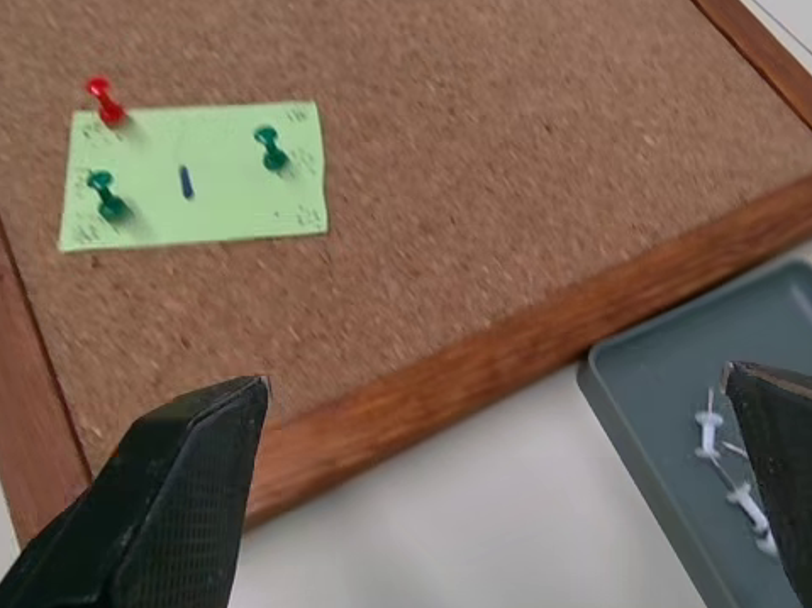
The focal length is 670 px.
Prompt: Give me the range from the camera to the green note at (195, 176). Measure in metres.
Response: About 0.203 m from the camera.

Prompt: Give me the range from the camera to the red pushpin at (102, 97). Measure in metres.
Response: About 0.196 m from the camera.

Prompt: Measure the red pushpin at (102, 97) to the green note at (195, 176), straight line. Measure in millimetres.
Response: Roughly 35 mm in a straight line.

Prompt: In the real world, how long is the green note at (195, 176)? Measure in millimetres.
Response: Around 76 mm long.

